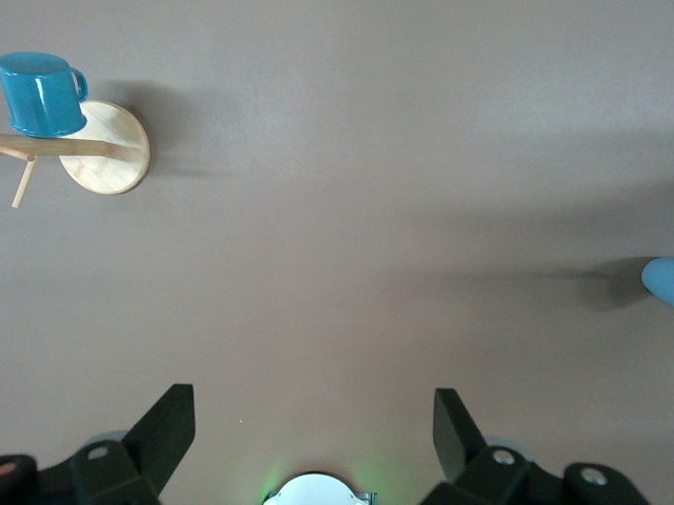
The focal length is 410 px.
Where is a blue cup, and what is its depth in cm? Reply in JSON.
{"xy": [45, 89], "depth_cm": 42.9}
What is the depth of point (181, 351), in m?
0.662
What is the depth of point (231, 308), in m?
0.644
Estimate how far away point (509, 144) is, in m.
0.580
